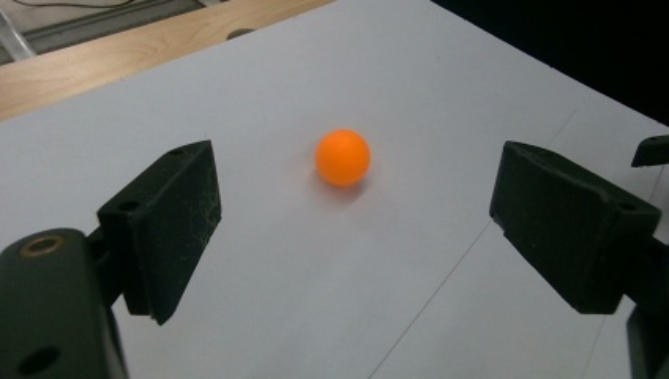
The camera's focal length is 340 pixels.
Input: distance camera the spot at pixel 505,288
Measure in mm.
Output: The depth is 227 millimetres.
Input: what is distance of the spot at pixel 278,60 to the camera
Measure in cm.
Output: About 33.8 centimetres.
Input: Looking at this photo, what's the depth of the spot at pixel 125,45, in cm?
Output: 35.2 centimetres, roughly.
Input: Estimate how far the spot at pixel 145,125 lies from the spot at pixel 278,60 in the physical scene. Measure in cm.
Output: roughly 14.2 centimetres
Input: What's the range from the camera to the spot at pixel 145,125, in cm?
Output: 26.3 centimetres, roughly.
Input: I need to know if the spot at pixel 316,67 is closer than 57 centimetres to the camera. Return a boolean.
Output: true
